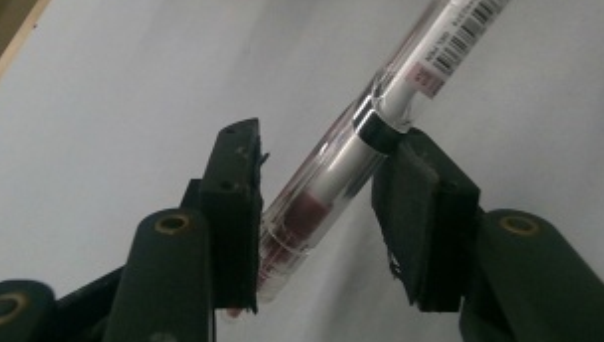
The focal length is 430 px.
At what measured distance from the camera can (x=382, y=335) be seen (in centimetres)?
11.7

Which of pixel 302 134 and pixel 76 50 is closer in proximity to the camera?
pixel 302 134

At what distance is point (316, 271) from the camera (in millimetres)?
133

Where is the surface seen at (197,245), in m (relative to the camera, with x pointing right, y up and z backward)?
(-0.016, -0.011, -0.066)

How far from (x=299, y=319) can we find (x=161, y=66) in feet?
0.500

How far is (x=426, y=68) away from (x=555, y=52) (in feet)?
0.231

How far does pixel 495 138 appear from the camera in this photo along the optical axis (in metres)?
0.123

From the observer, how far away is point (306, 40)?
0.175 metres

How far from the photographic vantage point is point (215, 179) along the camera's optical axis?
0.078 meters

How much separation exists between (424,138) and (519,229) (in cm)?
2.6

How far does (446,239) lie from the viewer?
0.242ft

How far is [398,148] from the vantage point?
0.086 m

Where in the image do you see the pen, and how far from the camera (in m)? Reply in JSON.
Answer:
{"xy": [390, 100], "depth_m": 0.078}

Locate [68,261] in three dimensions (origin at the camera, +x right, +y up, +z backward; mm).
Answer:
(-108, -42, -194)

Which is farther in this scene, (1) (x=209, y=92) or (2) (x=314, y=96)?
(1) (x=209, y=92)

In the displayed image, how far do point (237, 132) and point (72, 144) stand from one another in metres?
0.178

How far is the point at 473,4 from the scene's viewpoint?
0.084 metres

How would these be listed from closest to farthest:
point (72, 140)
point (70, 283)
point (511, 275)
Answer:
1. point (511, 275)
2. point (70, 283)
3. point (72, 140)
